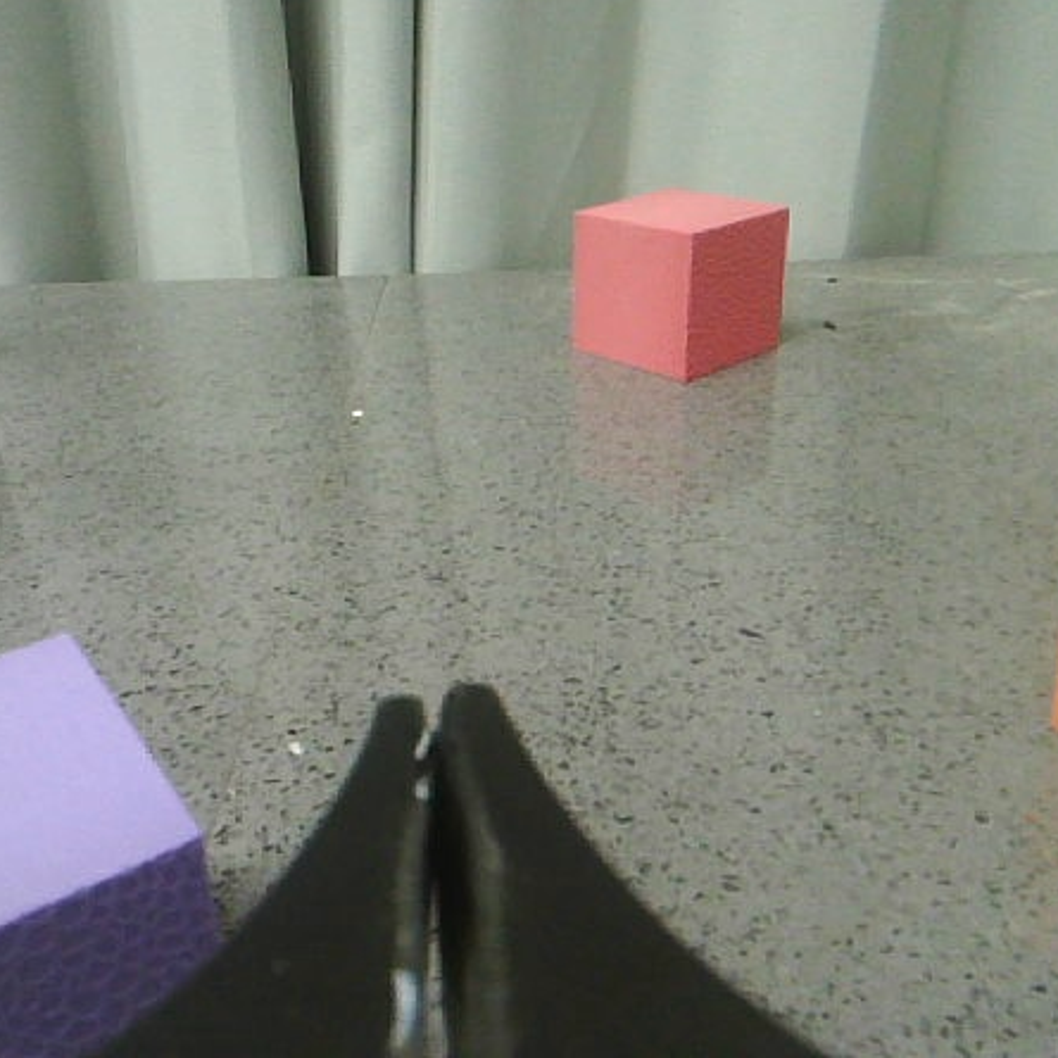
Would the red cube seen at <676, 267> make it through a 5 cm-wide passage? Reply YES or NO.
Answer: NO.
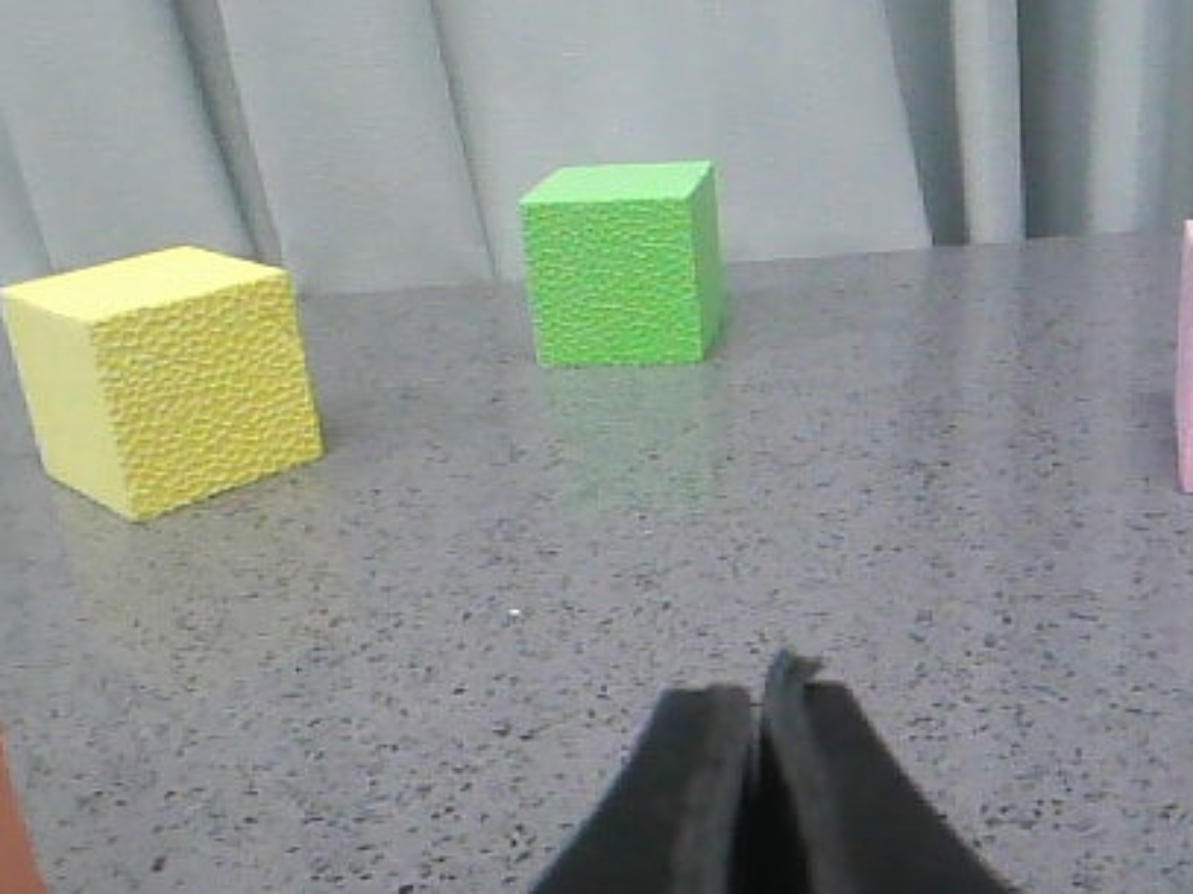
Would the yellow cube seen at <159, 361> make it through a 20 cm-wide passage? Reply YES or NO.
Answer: YES.
